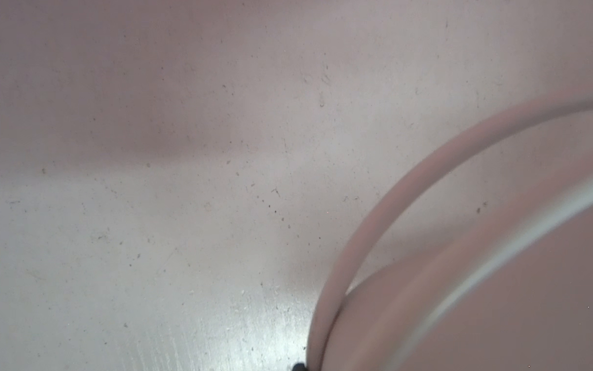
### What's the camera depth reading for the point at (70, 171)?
14 centimeters

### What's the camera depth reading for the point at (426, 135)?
17 centimeters

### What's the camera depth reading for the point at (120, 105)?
14 centimeters

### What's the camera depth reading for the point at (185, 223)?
16 centimeters

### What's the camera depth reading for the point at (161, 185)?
15 centimeters

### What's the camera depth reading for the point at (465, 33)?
17 centimeters

